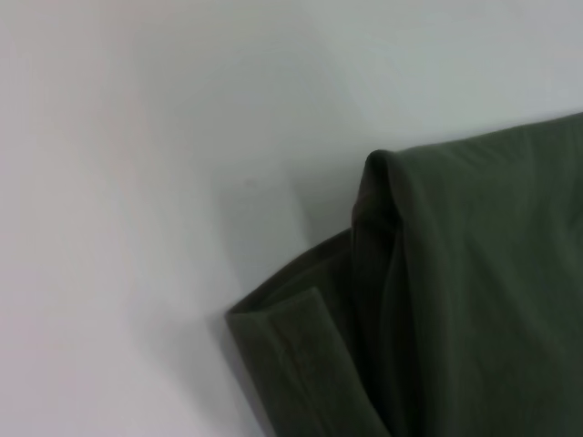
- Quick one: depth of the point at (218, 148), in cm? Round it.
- It's 24 centimetres away.
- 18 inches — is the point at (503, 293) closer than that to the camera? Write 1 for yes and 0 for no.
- 1
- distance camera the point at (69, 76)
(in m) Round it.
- I'd estimate 0.23 metres.
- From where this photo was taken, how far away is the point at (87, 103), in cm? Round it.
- 23 centimetres.
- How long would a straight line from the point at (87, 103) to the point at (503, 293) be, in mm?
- Roughly 184 millimetres.
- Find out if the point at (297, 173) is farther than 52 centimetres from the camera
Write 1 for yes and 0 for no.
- 0
